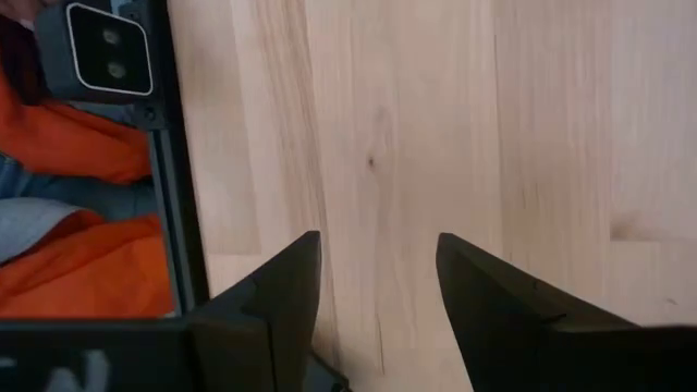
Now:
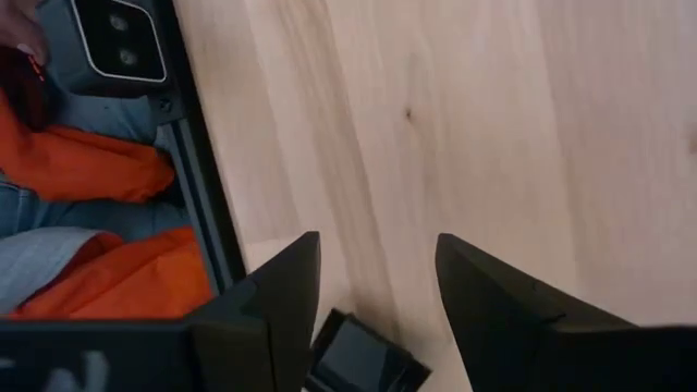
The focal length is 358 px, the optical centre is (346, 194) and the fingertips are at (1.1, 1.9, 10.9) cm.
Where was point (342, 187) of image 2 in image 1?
[302, 216]
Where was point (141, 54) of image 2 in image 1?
[129, 68]
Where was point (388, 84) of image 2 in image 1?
[356, 133]
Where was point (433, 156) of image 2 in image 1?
[389, 197]
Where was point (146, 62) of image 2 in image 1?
[134, 75]
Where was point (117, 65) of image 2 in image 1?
[103, 78]
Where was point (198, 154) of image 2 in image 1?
[174, 163]
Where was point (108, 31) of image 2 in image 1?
[99, 43]
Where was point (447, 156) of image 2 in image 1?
[400, 196]
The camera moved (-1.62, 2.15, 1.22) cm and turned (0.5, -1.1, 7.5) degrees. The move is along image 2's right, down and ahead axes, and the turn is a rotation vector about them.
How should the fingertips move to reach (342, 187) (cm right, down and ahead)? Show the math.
Match in image 1: (302, 216)
Lens distortion: small
With the camera's turn undone = (302, 216) rotated by (-0.5, 1.1, -7.5) degrees = (312, 224)
Shift in y = 224 - 187 = 37 px
Pixels from centre = 224 - 194 = 30 px
Depth = (focal length * move down - pixels from centre * move ahead) / shift = (358 * 2.15 - 30 * 1.22) / 37 = (769.7 - 36.6) / 37 = 733.1 / 37 = 19.8 cm
Right of the camera = (x - centre x) * depth / focal length = (342 - 346) * 19.8 / 358 = -0.2 cm
Down from the camera = (y - centre y) * depth / focal length = (187 - 194) * 19.8 / 358 = -0.4 cm
From the fingertips = (right, down, depth) - fingertips = (-0.2, -0.4, 19.8) - (1.1, 1.9, 10.9) = (-1.3, -2.3, 8.9) cm
Between the fingers? no
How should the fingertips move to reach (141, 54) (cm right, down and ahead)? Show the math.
Match in image 1: (129, 68)
Lens distortion: small
With the camera's turn undone = (129, 68) rotated by (-0.5, 1.1, -7.5) degrees = (125, 101)
Shift in y = 101 - 54 = 47 px
Pixels from centre = 101 - 194 = -93 px
Depth = (focal length * move down - pixels from centre * move ahead) / shift = (358 * 2.15 - (-93) * 1.22) / 47 = (769.7 - (-113.46)) / 47 = 883.16 / 47 = 18.8 cm
Right of the camera = (x - centre x) * depth / focal length = (141 - 346) * 18.8 / 358 = -10.8 cm
Down from the camera = (y - centre y) * depth / focal length = (54 - 194) * 18.8 / 358 = -7.4 cm
From the fingertips = (right, down, depth) - fingertips = (-10.8, -7.4, 18.8) - (1.1, 1.9, 10.9) = (-11.9, -9.3, 7.9) cm
Between the fingers? no
